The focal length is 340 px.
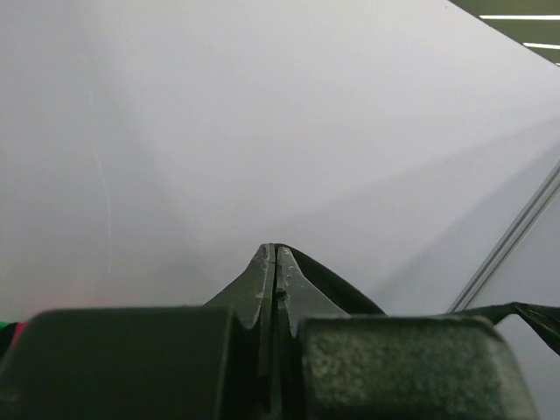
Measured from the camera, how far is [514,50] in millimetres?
684

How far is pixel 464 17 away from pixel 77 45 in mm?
665

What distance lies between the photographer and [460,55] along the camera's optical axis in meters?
0.661

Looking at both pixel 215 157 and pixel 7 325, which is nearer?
pixel 215 157

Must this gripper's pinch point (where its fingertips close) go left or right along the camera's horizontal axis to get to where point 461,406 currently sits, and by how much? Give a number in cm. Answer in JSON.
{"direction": "right", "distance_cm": 1.7}

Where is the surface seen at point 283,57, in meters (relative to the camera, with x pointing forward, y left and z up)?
(0.581, -0.003, 0.267)

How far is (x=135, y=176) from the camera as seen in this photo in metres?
0.613

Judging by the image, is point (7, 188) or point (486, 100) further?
point (486, 100)

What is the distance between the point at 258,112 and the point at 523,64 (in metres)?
0.570

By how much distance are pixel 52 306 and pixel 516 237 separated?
1153mm

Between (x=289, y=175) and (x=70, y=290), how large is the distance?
0.507 metres

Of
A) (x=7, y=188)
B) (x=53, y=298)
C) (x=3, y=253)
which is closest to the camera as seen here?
(x=7, y=188)

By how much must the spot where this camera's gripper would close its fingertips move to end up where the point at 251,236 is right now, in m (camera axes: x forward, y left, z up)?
(0.588, 0.062, -0.031)

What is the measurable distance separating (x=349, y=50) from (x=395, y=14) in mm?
101

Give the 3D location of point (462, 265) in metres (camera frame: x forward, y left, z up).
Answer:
(0.960, -0.513, -0.148)

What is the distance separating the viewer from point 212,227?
0.701m

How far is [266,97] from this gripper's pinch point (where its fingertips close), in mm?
510

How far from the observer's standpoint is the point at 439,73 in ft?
2.194

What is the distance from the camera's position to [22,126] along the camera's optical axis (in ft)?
1.747

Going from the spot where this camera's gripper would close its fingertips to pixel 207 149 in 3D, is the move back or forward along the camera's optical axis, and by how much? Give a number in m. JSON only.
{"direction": "forward", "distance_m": 0.473}

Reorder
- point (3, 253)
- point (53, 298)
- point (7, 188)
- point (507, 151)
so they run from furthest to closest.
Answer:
point (507, 151)
point (53, 298)
point (3, 253)
point (7, 188)

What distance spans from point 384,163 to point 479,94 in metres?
0.243

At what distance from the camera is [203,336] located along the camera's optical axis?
3.2 cm

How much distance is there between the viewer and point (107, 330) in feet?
0.107

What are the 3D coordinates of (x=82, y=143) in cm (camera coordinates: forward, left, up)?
(56.5, 33.2, 11.7)

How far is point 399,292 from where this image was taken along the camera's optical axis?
94.8cm

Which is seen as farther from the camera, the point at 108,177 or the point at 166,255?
the point at 166,255
